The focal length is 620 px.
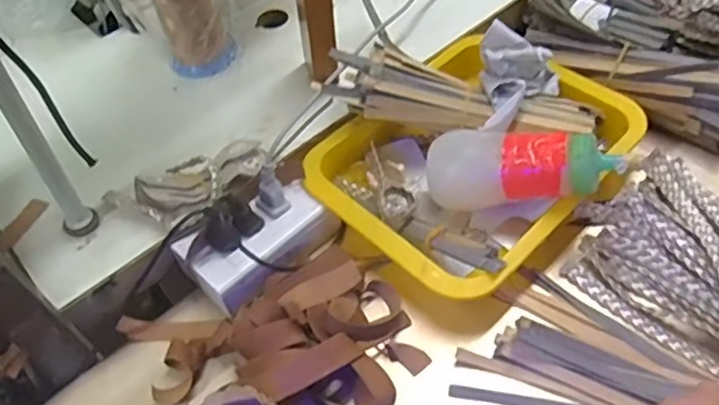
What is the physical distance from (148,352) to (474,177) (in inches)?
11.27

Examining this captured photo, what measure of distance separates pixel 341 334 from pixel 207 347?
10.4cm

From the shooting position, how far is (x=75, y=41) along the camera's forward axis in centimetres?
66.0

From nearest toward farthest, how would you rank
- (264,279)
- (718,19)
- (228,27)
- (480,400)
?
1. (480,400)
2. (264,279)
3. (718,19)
4. (228,27)

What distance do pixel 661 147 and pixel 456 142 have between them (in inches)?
8.02

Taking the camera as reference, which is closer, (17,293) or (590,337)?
(17,293)

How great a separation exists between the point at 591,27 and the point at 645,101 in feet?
0.31

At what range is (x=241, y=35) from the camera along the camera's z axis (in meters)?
0.64

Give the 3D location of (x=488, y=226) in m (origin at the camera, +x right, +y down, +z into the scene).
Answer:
(0.107, 0.020, 0.515)

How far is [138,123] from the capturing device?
0.58m

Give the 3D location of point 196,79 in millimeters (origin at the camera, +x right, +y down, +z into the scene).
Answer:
(-160, -121, 615)

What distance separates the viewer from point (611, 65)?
560 millimetres

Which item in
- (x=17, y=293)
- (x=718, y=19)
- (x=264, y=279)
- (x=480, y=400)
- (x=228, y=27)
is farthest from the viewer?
(x=228, y=27)

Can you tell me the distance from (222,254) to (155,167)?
11.7cm

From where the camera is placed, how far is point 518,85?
20.09 inches

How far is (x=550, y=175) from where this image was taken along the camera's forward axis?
457 mm

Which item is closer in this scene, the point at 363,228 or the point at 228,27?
the point at 363,228

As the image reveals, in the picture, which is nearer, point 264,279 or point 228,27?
point 264,279

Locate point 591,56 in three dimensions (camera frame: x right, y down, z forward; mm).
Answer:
(211, -133, 568)

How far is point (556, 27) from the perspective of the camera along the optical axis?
580 mm

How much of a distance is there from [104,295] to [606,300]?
15.08 inches

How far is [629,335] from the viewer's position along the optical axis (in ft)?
1.47

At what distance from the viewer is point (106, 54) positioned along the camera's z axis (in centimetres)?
64.1
